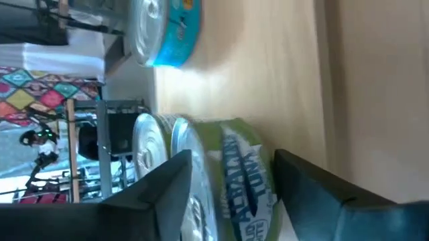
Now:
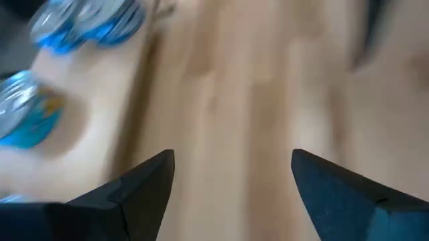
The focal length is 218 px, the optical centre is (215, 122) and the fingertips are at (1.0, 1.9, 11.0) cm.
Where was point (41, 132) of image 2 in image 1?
[190, 38]
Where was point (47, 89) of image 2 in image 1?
out of view
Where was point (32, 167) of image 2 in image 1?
[200, 82]
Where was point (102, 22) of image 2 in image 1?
out of view
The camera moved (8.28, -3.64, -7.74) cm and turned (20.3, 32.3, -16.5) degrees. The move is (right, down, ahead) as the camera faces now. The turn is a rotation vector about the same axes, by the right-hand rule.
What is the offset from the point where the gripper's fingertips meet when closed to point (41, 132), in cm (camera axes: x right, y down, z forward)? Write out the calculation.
Match in image 1: (190, 38)
Lens distortion: small
With the camera's turn undone = (190, 38) rotated by (-20.3, -32.3, 16.5) degrees = (70, 87)
Shift in y = 87 - 132 = -45 px
Pixels from centre = 87 - 122 = -35 px
Depth = (focal length * move down - pixels from centre * move ahead) / shift = (218 * (-3.64) - (-35) * (-7.74)) / (-45) = (-793.52 - 270.9) / (-45) = -1064.42 / (-45) = 23.7 cm
Right of the camera ~ -19.2 cm
Down from the camera ~ 1.1 cm
From the fingertips = (right, down, depth) - fingertips = (-19.2, 1.1, 23.7) - (1.0, 1.9, 11.0) = (-20.2, -0.8, 12.7) cm
If I closed now, would that point be between the fingertips? no
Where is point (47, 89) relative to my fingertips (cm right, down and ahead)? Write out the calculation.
Match in image 1: out of view, so can't triangulate
Depth by eye ~ 24.6 cm
Right of the camera ~ -19.2 cm
Down from the camera ~ -3.8 cm
From the fingertips = (right, down, depth) - fingertips = (-19.2, -3.8, 24.6) - (1.0, 1.9, 11.0) = (-20.2, -5.7, 13.6) cm
If I closed now, would that point be between the fingertips? no
